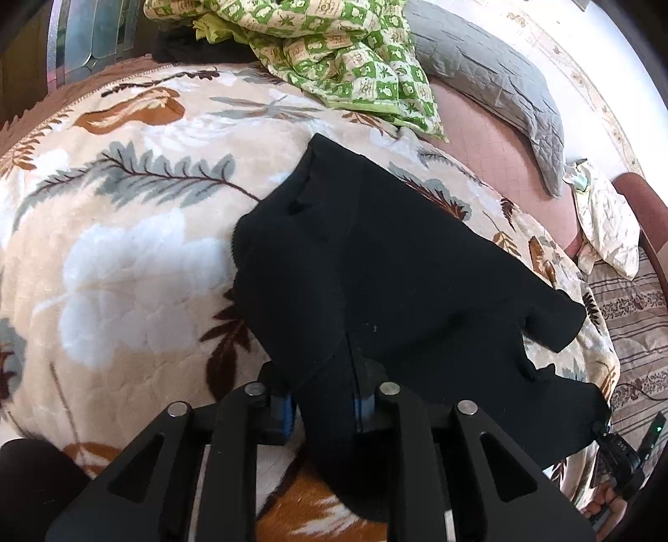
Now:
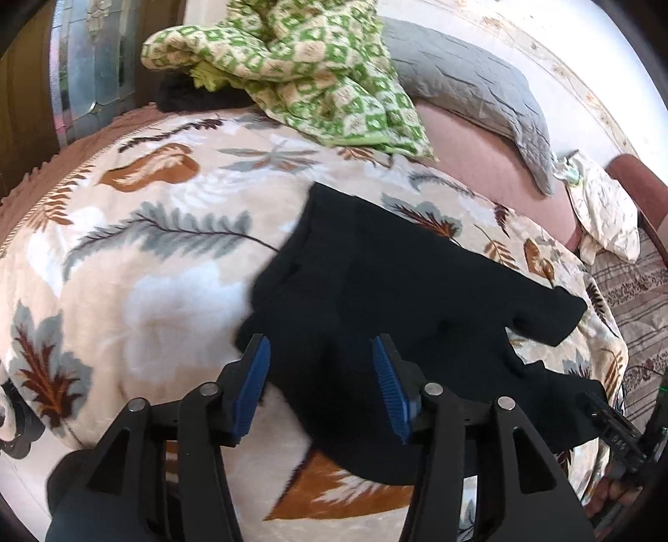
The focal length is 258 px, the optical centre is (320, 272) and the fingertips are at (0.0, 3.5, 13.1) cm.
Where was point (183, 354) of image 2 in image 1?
[125, 329]
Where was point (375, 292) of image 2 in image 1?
[381, 265]
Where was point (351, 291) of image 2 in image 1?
[352, 260]
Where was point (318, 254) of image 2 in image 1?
[314, 211]
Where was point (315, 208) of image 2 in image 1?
[314, 159]
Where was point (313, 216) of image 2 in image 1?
[312, 167]
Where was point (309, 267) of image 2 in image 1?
[301, 224]
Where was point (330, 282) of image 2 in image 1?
[327, 245]
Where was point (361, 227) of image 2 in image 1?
[366, 190]
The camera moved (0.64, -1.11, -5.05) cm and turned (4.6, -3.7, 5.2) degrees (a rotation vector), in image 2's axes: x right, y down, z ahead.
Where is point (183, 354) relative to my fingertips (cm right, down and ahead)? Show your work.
Same point in image 1: (125, 329)
Lens distortion: too large to triangulate
Estimated depth ≈ 15.2 cm
Right of the camera ≈ -9.4 cm
Down from the camera ≈ 5.6 cm
From the fingertips = (right, down, depth) − fingertips = (-9.4, 5.6, 15.2) − (0.0, 3.5, 13.1) = (-9.4, 2.1, 2.1) cm
Between the fingers? no
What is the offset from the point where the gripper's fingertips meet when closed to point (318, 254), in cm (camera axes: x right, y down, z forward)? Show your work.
Same point in image 1: (314, 211)
Lens distortion: small
Corrected for the turn = (314, 211) rotated by (-4.6, 3.7, -5.2) degrees = (326, 233)
Shift in y = 233 − 254 = -21 px
Pixels from centre = 233 − 272 = -39 px
Depth = (focal length × move down − pixels from centre × move ahead) / shift = (258 × (-1.11) − (-39) × (-5.05)) / (-21) = (-286.38 − 196.95) / (-21) = -483.33 / (-21) = 23.0 cm
Right of the camera = (x − centre x) × depth / focal length = (318 − 320) × 23.0 / 258 = -0.2 cm
Down from the camera = (y − centre y) × depth / focal length = (254 − 272) × 23.0 / 258 = -1.6 cm
From the fingertips = (right, down, depth) − fingertips = (-0.2, -1.6, 23.0) − (0.0, 3.5, 13.1) = (-0.2, -5.1, 9.9) cm
Between the fingers? no
